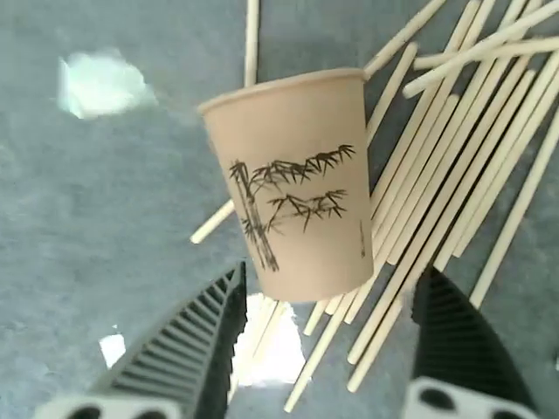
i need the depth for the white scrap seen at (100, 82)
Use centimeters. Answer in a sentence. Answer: The estimated depth of the white scrap seen at (100, 82) from the camera is 18.3cm.
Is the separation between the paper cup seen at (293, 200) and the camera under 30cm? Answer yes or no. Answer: Yes.
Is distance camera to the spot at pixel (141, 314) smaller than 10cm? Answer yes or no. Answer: No.
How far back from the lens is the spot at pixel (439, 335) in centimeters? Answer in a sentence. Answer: From the lens, the spot at pixel (439, 335) is about 9.4cm away.
